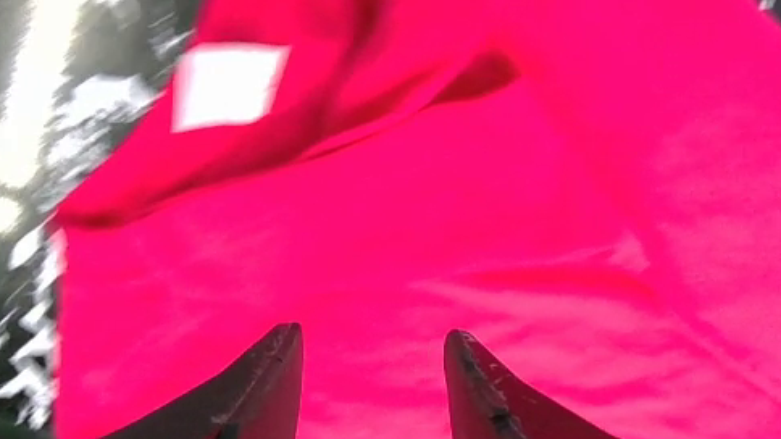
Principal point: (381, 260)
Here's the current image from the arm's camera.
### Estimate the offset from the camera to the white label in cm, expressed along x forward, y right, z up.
(21.0, -5.2, 6.0)

